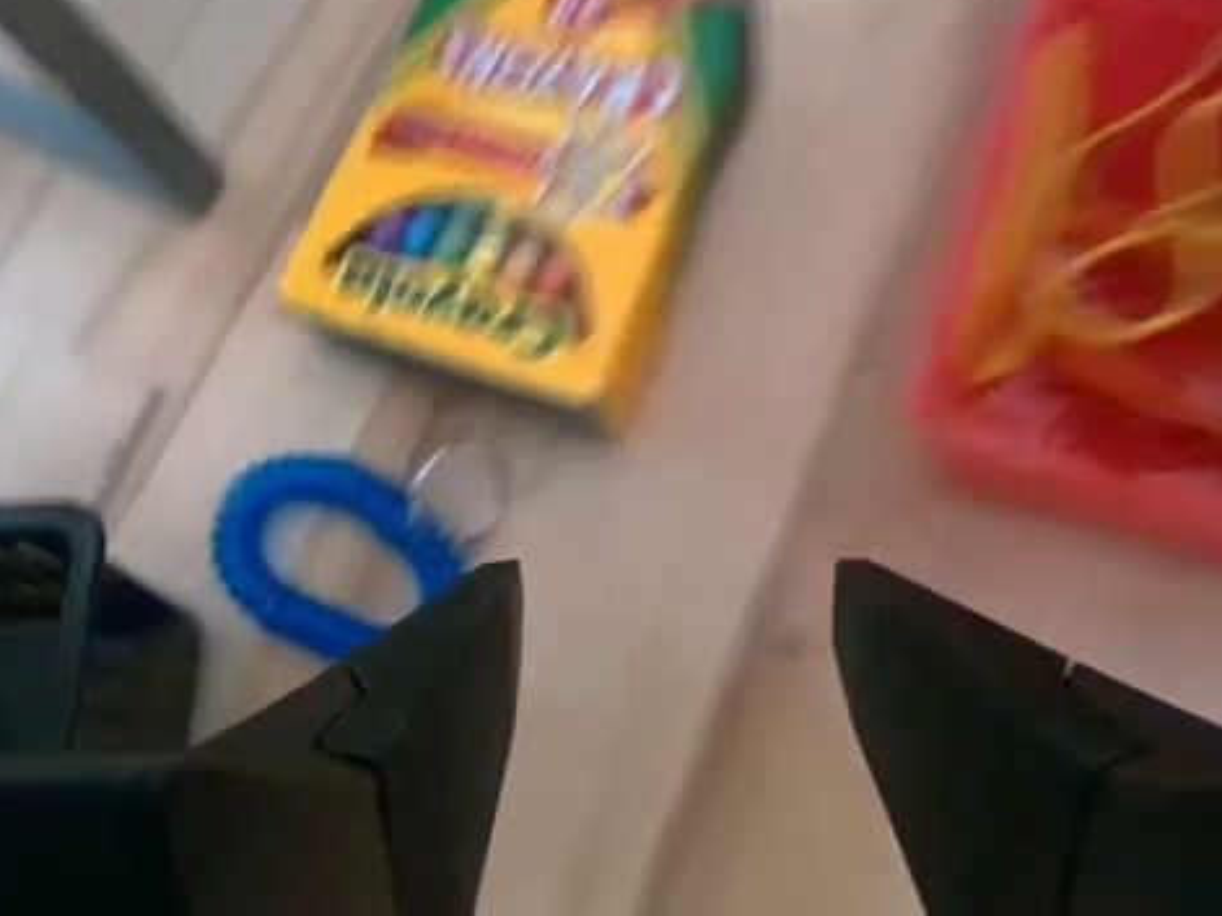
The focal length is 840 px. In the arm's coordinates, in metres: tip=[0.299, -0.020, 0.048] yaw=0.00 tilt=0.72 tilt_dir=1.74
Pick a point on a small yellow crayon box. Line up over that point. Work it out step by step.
Small yellow crayon box: pixel (504, 216)
Spot straight below the gripper: (705, 661)
Gap right in the image ~ -0.034 m
Gap up in the image ~ 0.084 m
Image right, in the arm's axes = (cos(yaw), sin(yaw)) = (cos(0.00), sin(0.00)) = (1.000, 0.000)
Image up, in the arm's axes = (-sin(yaw), cos(yaw)) = (0.000, 1.000)
Move = gap right * image right + gap up * image up = -0.034 * (1.000, 0.000) + 0.084 * (0.000, 1.000) = (-0.034, 0.084) m
New position = tip + move = (0.299, -0.020) + (-0.034, 0.084) = (0.265, 0.064) m
Distance to move = sqrt((-0.034)**2 + 0.084**2) = 0.091 m
Lined up to begin with (within 0.02 m)? 0.091 >= 0.02, so no
